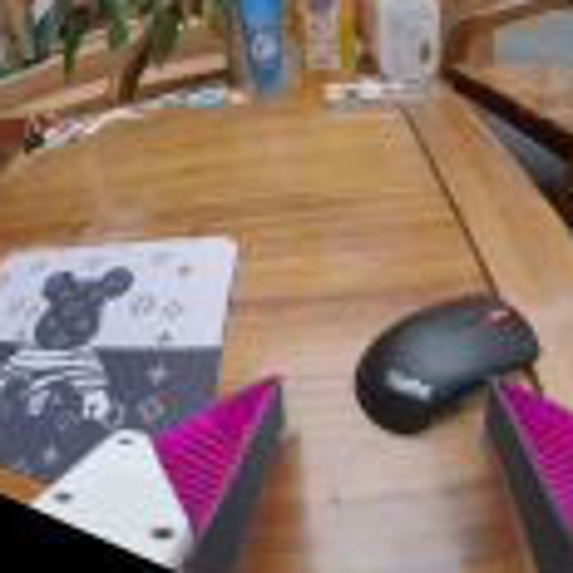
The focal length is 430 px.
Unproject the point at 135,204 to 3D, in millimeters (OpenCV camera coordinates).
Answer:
(-148, -73, 395)

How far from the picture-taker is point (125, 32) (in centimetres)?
102.4

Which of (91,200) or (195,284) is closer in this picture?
(195,284)

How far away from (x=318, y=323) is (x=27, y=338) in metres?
0.221

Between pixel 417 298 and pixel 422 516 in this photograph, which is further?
pixel 417 298

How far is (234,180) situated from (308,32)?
27.6 cm

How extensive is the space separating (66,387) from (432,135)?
40.6cm

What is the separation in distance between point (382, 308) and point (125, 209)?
0.876ft

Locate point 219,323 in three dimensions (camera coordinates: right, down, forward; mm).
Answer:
(-42, 23, 268)

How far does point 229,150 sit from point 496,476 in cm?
40.1

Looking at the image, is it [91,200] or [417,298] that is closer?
[417,298]

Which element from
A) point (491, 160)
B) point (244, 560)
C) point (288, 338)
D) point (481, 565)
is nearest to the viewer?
point (481, 565)

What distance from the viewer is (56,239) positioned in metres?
0.374

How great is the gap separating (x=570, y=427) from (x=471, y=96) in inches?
47.54

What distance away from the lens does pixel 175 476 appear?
0.337ft

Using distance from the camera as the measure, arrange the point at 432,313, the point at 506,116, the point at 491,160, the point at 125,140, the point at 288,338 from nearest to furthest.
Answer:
the point at 432,313, the point at 288,338, the point at 491,160, the point at 125,140, the point at 506,116

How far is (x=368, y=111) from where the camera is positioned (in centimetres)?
48.4

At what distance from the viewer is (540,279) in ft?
0.811

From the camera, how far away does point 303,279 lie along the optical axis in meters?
0.288

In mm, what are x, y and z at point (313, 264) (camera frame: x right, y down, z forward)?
(19, -15, 299)

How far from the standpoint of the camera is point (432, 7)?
1.545 ft

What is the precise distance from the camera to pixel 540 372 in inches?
7.85

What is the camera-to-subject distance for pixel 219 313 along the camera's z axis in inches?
10.80
